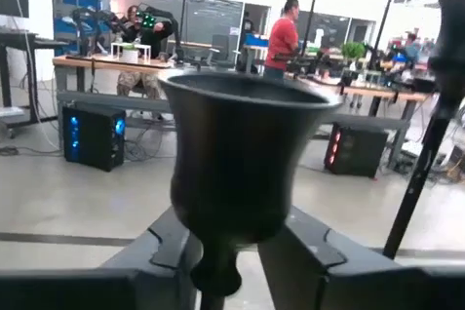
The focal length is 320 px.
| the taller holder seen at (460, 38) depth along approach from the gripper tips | 1.0 in |
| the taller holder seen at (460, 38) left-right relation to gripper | right |
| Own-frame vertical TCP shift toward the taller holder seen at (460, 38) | up |
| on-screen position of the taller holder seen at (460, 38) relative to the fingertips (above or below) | above |
